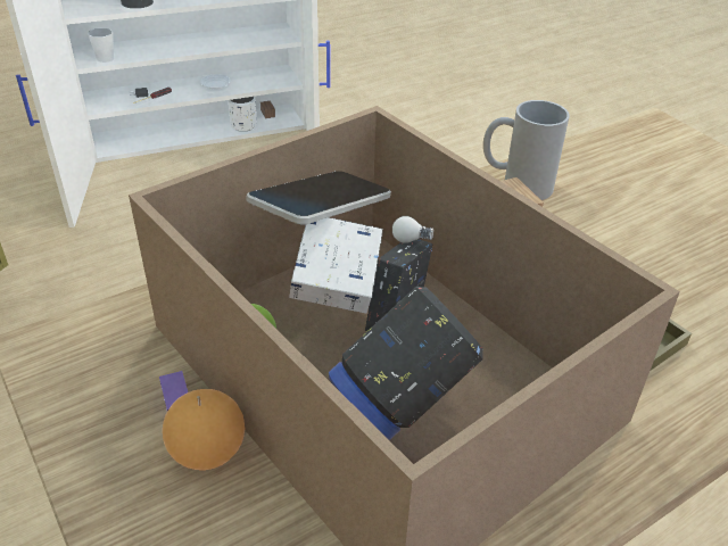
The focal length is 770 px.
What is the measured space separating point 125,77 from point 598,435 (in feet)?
7.025

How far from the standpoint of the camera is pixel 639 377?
68.9cm

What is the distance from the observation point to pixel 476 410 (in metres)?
0.750

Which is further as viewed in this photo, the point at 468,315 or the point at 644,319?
the point at 468,315

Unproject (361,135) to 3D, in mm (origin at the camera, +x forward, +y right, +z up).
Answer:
(868, -3, 154)

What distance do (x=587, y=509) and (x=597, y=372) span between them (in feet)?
0.466

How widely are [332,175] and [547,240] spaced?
0.798 feet

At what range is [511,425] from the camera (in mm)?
550

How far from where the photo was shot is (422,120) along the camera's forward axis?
268.2 cm

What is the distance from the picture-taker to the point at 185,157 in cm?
245.6

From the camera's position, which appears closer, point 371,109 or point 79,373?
point 79,373

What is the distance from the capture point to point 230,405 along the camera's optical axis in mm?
680

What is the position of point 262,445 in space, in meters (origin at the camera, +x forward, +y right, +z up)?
(0.707, -0.093, -0.157)

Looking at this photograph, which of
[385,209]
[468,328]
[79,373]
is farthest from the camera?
[385,209]

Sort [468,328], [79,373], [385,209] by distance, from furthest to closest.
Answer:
[385,209] → [468,328] → [79,373]

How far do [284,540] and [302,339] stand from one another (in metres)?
0.233

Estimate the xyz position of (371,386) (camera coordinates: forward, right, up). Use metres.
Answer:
(0.595, 0.006, -0.087)

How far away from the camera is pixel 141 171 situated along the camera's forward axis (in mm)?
2389

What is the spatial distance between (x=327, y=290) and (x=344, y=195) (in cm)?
12.8

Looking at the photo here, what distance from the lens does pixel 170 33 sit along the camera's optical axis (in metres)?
2.416

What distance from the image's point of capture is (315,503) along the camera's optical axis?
2.145ft

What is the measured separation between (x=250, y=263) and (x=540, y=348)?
33.0 centimetres

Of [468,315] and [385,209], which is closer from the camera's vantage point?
[468,315]
